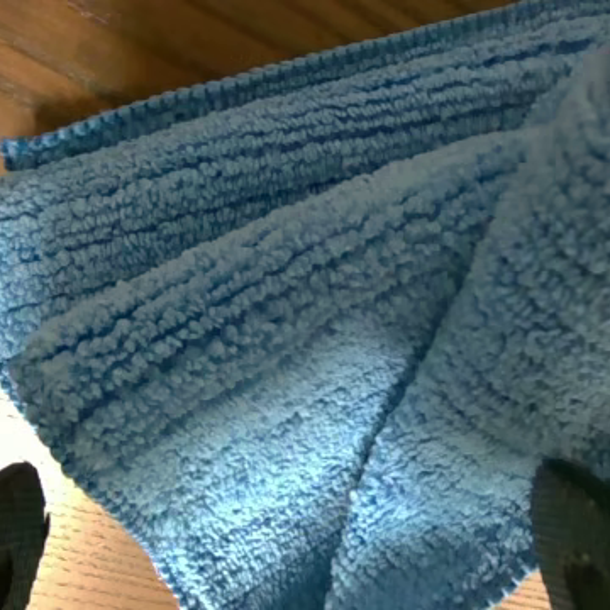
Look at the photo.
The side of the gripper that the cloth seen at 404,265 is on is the right.
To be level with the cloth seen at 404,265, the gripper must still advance 1.0 inches.
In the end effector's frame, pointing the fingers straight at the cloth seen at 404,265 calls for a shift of 0.9 inches right and 1.3 inches up.
